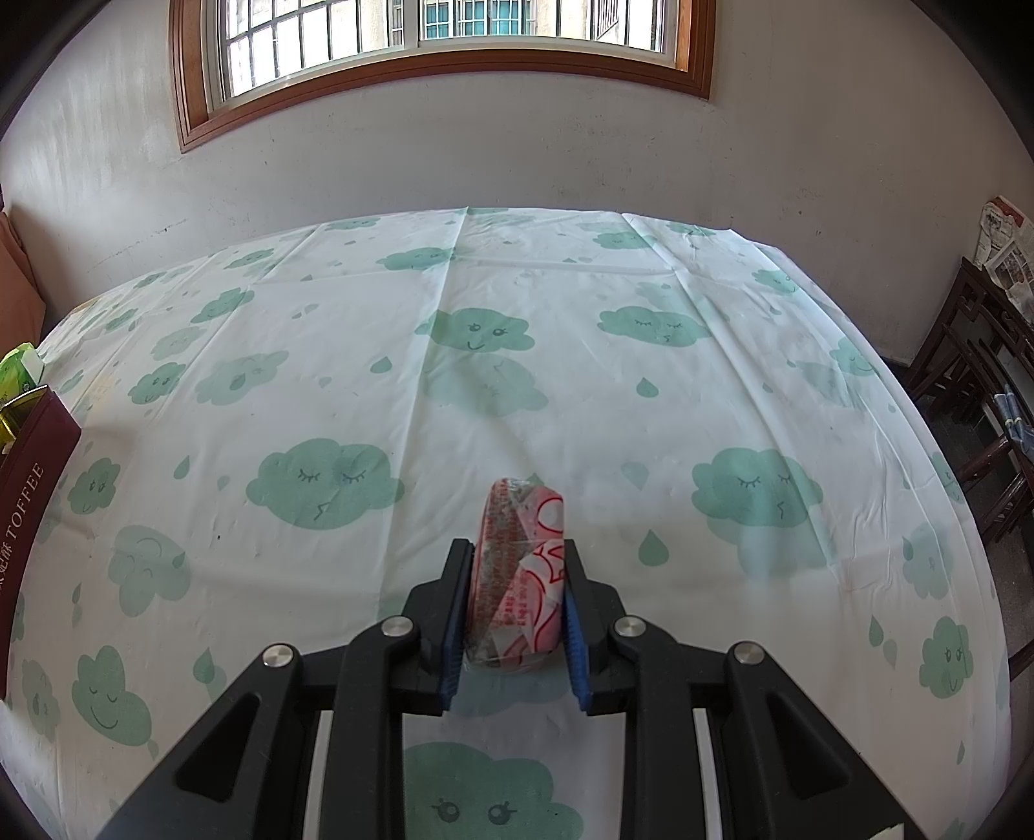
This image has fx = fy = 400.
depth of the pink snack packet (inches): 3.5
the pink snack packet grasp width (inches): 0.9
